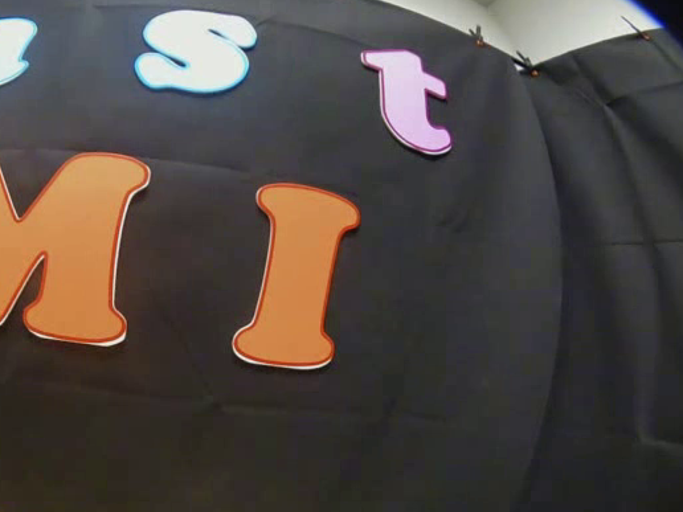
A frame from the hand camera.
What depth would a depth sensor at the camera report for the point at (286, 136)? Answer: 65.3 cm
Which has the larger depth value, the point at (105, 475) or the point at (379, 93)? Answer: the point at (379, 93)
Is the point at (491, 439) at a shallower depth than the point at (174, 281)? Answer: no
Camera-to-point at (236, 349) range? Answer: 58.2 cm
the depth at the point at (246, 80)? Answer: 64.2 cm
